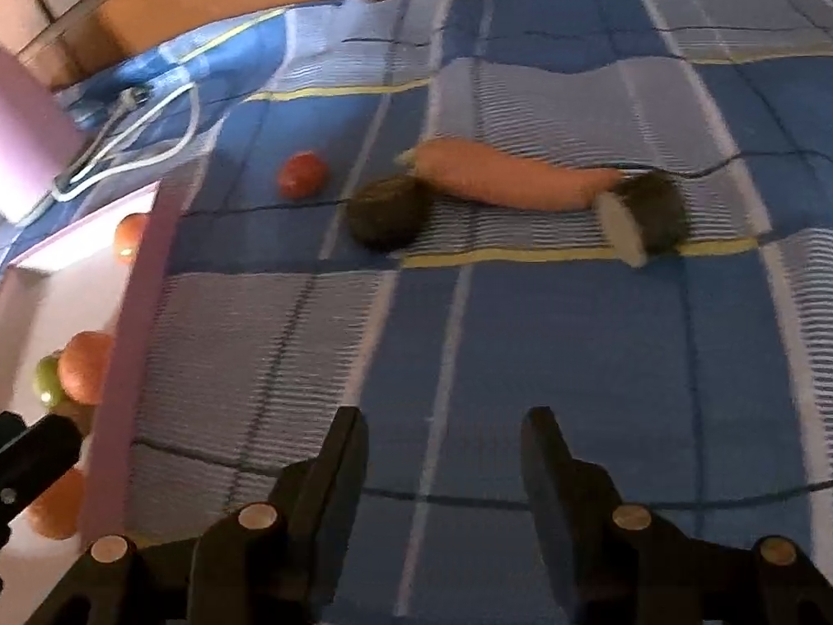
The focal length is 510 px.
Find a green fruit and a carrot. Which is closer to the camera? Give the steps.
Green fruit: pixel (49, 388), depth ≈ 20.9 cm
Carrot: pixel (465, 169), depth ≈ 23.4 cm
Comparison: 20.9 < 23.4
Closer: green fruit
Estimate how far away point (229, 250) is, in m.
0.278
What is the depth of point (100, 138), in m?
0.473
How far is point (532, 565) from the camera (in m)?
0.139
